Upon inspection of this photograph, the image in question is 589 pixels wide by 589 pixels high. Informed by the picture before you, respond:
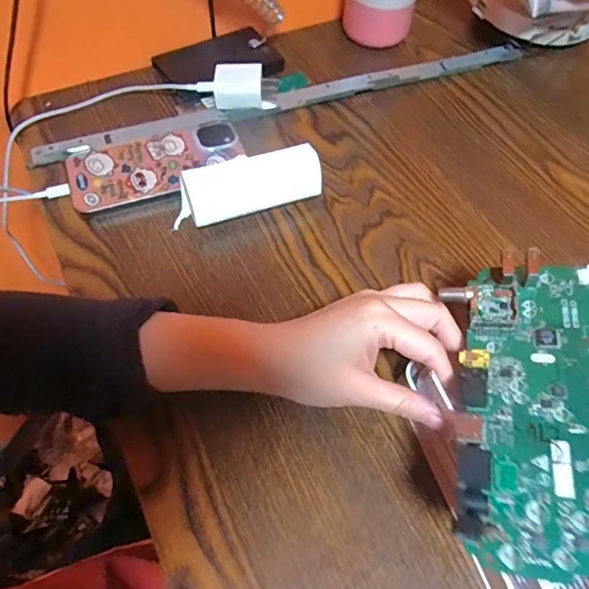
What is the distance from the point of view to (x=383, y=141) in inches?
17.26

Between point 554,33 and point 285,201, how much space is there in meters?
0.34

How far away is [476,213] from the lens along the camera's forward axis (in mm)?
393

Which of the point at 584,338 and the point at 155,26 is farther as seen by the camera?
the point at 155,26

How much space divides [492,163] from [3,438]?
2.791 ft

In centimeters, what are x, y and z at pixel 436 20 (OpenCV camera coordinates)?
(16.2, -31.3, 54.7)

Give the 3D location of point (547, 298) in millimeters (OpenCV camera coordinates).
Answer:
(142, 2, 269)

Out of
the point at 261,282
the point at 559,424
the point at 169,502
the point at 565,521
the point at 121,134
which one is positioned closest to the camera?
the point at 565,521

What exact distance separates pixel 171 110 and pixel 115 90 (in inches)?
2.38

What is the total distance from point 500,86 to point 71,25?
41.1cm

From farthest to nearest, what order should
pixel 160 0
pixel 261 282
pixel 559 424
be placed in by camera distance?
pixel 160 0 > pixel 261 282 > pixel 559 424

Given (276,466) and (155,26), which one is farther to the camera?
(155,26)

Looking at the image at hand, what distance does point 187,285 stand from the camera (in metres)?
0.35

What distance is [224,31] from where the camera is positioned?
0.48m

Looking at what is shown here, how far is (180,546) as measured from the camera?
0.26 meters

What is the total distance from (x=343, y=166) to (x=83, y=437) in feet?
1.92

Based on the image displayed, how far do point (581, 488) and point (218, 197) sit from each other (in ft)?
0.94

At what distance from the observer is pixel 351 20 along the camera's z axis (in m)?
0.49

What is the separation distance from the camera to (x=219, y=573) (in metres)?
0.25

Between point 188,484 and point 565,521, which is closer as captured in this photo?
point 565,521

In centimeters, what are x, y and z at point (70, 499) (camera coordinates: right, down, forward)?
(-34.6, 31.8, 74.2)

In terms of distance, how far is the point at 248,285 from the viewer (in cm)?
35.0

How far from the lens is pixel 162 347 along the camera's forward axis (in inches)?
10.41
